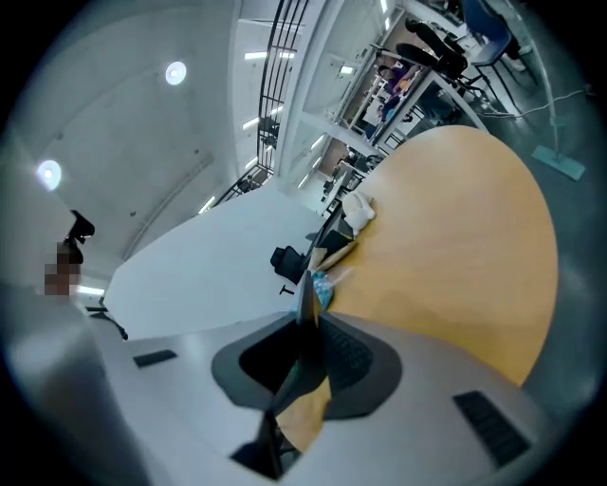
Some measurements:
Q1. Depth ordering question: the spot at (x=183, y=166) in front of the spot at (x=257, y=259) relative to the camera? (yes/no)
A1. no

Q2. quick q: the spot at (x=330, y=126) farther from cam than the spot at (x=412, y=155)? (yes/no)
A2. yes

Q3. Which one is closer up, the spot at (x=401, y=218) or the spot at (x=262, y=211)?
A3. the spot at (x=401, y=218)

